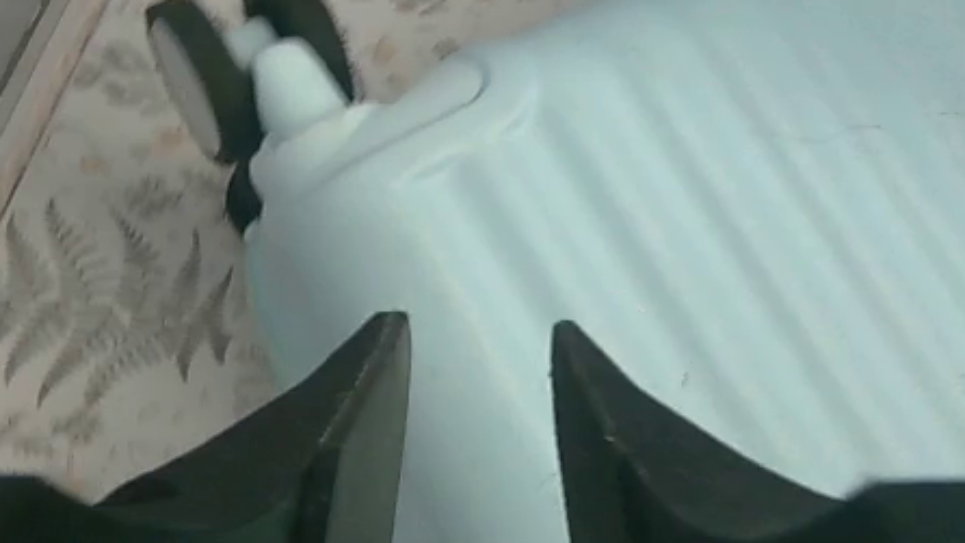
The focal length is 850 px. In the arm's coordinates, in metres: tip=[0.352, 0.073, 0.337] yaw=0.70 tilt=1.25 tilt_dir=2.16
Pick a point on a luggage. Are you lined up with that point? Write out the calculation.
Luggage: at (847, 139)
Going straight down, the gripper lands at: (390, 398)
Gap right in the picture ≈ 0.143 m
Gap up in the picture ≈ 0.087 m
Picture right, in the arm's axes = (cos(yaw), sin(yaw)) = (cos(0.70), sin(0.70)) = (0.765, 0.644)
Picture up, in the arm's axes = (-sin(yaw), cos(yaw)) = (-0.644, 0.765)
Move = gap right × picture right + gap up × picture up = 0.143 × (0.765, 0.644) + 0.087 × (-0.644, 0.765) = (0.053, 0.159) m
Goal = tip + move = (0.352, 0.073) + (0.053, 0.159) = (0.405, 0.232) m
Distance to move = √(0.053² + 0.159²) = 0.168 m
Lined up (within 0.02 m)? 0.168 ≥ 0.02, so no
